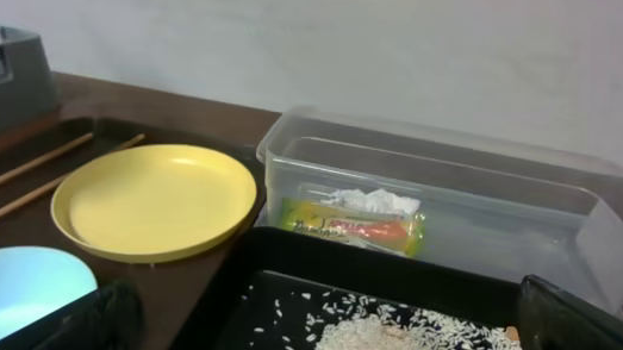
Checking the spot at pixel (546, 306) against the spot at pixel (261, 274), the one with less depth is the spot at pixel (546, 306).
The spot at pixel (516, 150) has a depth from the camera of 400 mm.
The range from the camera to the spot at pixel (265, 143) is 315 mm.
Between the spot at pixel (478, 267) and the spot at pixel (419, 339), the one closer to the camera is the spot at pixel (419, 339).
The camera's distance to the spot at pixel (372, 1) comes out to 526 mm.
Between the spot at pixel (372, 1) and the spot at pixel (516, 150), the distance is 280 mm.
From the spot at pixel (478, 267) to the spot at pixel (546, 306) it is 283 mm.
